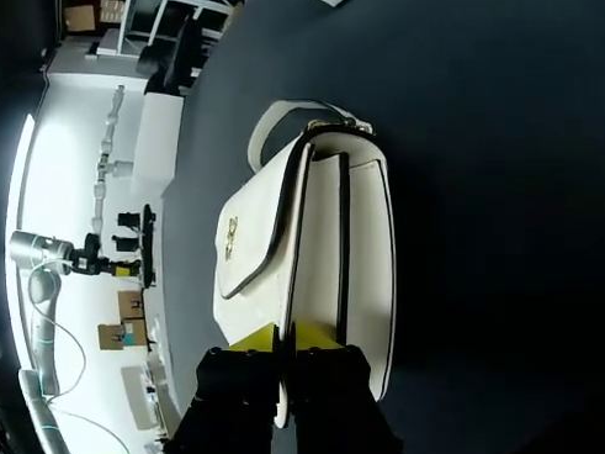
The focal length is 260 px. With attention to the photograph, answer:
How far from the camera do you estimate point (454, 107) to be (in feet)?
0.414

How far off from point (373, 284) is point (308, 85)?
0.675 feet

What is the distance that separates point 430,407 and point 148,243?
7.230 ft

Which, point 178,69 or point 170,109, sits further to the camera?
point 178,69

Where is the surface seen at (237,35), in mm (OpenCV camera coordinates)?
(-130, -406, 430)

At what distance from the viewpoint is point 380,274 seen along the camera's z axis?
124 millimetres

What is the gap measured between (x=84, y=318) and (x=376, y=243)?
11.199ft

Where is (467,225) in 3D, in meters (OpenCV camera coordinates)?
(0.091, -0.001, 0.123)

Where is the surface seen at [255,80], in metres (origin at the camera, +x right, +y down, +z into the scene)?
(-0.065, -0.214, 0.334)

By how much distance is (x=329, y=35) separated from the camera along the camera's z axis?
0.692ft

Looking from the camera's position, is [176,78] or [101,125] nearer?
[176,78]

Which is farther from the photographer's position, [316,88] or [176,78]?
[176,78]

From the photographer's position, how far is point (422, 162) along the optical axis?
0.480 ft

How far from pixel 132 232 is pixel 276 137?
306.0 cm

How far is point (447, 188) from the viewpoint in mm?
133

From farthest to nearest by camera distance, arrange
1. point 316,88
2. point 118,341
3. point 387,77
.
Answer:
point 118,341
point 316,88
point 387,77

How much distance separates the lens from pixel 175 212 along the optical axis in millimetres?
702

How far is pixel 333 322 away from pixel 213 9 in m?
3.071

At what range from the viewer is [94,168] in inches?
91.20

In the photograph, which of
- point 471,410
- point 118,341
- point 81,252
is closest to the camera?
point 471,410

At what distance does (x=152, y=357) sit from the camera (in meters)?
2.283

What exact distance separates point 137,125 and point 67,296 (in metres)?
2.339

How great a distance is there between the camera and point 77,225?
2155 mm
